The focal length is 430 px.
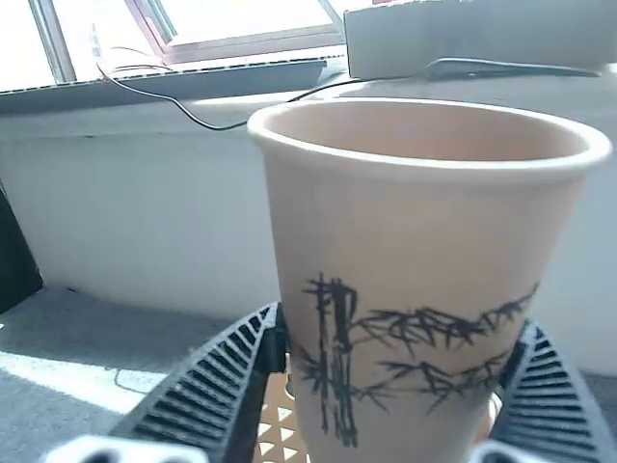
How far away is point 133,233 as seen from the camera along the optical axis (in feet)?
1.807

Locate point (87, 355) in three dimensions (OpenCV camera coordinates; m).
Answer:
(-0.272, 0.145, 0.511)

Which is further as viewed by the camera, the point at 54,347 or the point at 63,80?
the point at 63,80

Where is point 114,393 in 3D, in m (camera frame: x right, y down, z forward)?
(-0.211, 0.166, 0.449)

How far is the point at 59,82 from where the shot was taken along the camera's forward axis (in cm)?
63.8

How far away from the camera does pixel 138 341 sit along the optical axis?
0.524m

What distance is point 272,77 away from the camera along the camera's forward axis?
38.6 cm

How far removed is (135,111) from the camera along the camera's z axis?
0.428 meters

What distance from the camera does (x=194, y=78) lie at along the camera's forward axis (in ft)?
1.313

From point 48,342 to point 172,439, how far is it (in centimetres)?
56.8

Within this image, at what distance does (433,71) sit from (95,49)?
57.4cm

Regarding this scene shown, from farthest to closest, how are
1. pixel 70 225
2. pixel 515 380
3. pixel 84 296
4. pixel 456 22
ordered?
pixel 84 296
pixel 70 225
pixel 456 22
pixel 515 380

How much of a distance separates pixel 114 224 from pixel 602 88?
0.529 meters

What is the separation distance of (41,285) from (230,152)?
438 mm

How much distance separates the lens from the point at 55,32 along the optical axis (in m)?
0.615

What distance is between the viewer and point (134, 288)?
1.963 feet

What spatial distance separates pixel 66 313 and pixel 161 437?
61.9 cm

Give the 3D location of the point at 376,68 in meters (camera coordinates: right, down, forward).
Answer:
(0.046, -0.131, 0.349)

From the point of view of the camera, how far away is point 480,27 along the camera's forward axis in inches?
11.95

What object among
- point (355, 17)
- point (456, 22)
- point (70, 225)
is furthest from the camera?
point (70, 225)

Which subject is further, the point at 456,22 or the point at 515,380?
the point at 456,22

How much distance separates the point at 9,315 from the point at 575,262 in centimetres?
70.7

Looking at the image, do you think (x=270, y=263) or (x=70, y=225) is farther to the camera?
(x=70, y=225)
